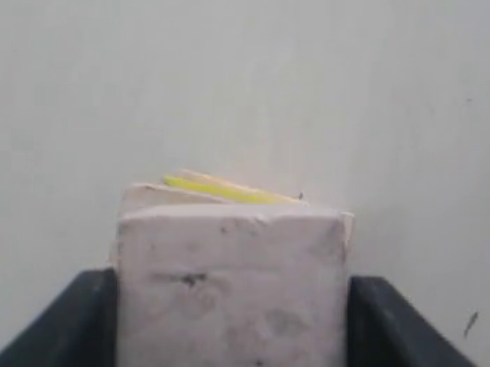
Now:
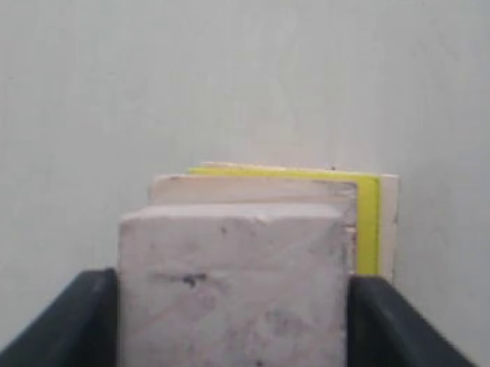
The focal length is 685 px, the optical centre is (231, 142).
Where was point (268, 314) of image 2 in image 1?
moved
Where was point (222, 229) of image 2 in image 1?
moved
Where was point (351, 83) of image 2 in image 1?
[329, 121]
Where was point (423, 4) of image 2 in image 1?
[407, 60]
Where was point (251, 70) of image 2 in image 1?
[239, 94]
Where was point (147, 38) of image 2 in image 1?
[147, 47]
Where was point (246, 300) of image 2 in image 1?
moved
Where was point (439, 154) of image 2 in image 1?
[398, 200]
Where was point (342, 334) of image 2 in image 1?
on the gripper
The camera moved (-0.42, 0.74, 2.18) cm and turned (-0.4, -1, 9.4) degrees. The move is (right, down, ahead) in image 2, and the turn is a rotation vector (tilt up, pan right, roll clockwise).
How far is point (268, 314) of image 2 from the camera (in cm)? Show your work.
Same point in image 1: it moved, so can't triangulate
Estimated depth ≈ 11.7 cm
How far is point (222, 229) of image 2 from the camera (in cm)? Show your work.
Same point in image 1: it moved, so can't triangulate
Estimated depth ≈ 12.1 cm
